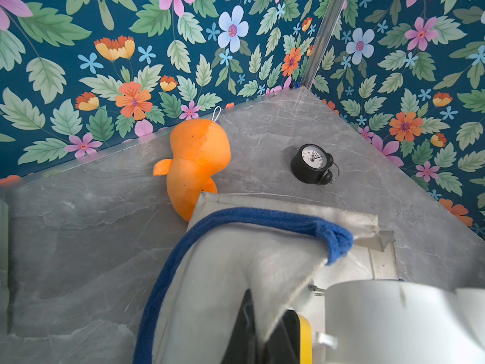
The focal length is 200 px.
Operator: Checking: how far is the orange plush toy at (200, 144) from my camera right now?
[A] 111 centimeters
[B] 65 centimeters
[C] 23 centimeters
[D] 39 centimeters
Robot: [D] 39 centimeters
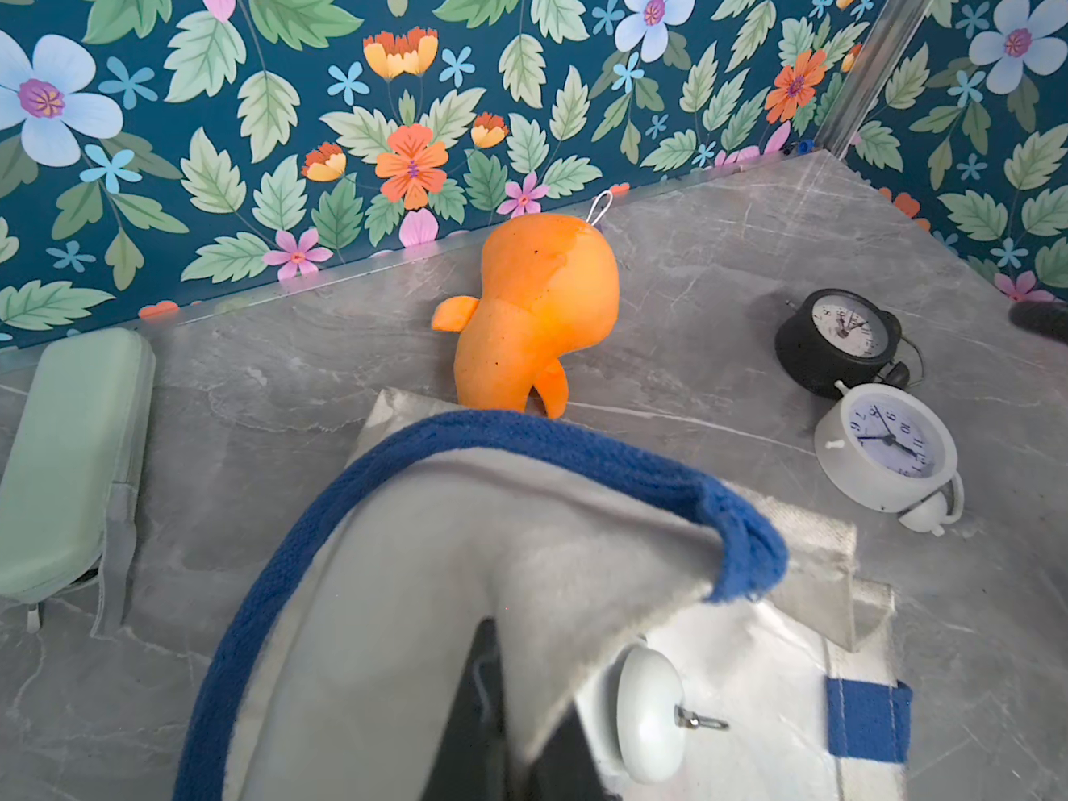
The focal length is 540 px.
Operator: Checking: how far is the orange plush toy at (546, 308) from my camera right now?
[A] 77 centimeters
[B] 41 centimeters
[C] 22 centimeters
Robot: [B] 41 centimeters
